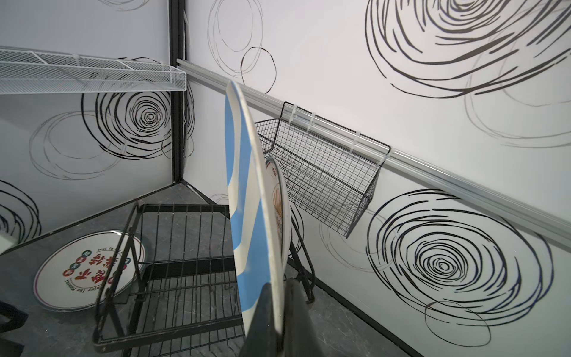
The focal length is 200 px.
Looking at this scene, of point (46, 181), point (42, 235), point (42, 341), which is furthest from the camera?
point (42, 235)

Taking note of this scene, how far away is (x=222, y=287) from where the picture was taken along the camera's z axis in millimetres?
518

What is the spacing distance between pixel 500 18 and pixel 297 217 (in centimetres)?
55.1

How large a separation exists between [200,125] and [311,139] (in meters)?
0.462

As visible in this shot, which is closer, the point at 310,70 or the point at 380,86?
the point at 380,86

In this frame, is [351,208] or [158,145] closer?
[351,208]

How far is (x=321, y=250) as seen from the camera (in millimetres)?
617

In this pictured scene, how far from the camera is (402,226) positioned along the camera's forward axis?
1.556 ft

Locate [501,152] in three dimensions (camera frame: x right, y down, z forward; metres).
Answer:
(0.384, -0.041, 0.344)

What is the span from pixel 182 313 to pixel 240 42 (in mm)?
652

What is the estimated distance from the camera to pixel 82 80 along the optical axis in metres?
0.444

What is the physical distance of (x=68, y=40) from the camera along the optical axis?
0.449 metres

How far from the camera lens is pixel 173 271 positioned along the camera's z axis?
18.67 inches

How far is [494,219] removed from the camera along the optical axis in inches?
14.99

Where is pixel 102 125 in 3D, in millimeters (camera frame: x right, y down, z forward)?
(-503, -141, 570)

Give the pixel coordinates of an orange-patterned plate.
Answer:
[279, 213]

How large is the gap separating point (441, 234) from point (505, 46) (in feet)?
1.087

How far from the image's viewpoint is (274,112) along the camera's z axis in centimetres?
51.0
